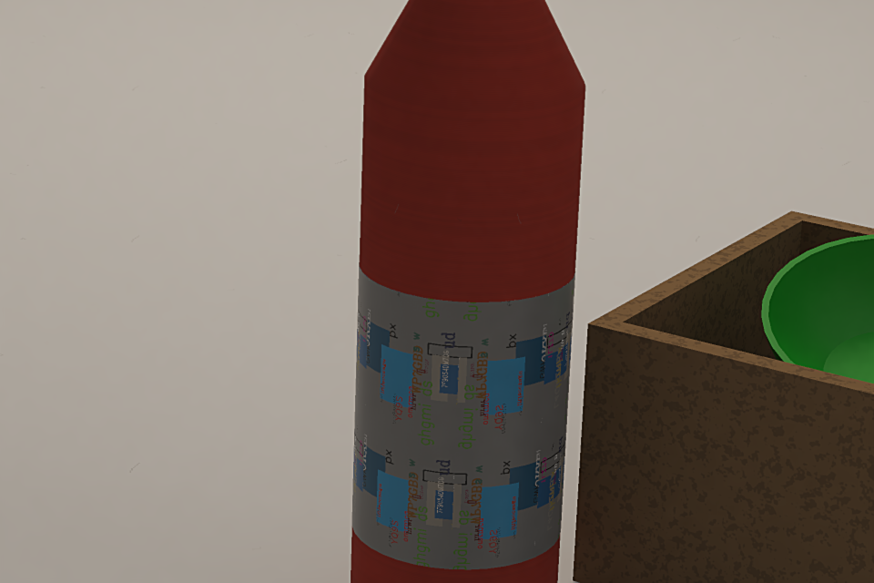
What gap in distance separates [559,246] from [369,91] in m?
0.10

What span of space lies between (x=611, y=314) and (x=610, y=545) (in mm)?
100

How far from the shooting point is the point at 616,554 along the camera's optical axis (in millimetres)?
1123

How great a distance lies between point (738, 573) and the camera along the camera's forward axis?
109.1 cm

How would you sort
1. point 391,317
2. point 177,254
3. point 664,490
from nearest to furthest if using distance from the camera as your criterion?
point 391,317, point 664,490, point 177,254

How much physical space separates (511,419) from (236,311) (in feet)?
1.43

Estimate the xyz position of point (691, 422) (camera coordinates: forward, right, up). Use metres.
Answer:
(1.084, 0.106, -0.054)

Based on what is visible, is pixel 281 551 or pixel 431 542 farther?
pixel 281 551

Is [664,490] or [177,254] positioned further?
[177,254]

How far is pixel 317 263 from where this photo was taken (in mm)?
1529

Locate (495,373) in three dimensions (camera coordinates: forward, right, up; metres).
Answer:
(1.027, 0.023, -0.033)

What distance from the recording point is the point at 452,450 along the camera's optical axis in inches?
40.80

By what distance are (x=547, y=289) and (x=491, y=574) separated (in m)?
0.12

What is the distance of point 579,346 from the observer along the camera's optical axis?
1.41 meters

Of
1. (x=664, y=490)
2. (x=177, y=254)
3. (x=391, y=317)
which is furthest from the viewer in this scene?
(x=177, y=254)

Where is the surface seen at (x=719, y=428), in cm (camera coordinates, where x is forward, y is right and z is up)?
(107.8, 11.7, -5.7)

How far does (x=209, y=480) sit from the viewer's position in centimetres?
122.7

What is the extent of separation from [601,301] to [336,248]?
173 millimetres

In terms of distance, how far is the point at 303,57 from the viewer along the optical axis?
1.98 m

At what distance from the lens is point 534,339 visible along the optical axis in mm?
1030

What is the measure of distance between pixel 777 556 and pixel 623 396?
0.09 m

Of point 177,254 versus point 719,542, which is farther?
point 177,254

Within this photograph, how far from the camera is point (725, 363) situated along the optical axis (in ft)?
3.50
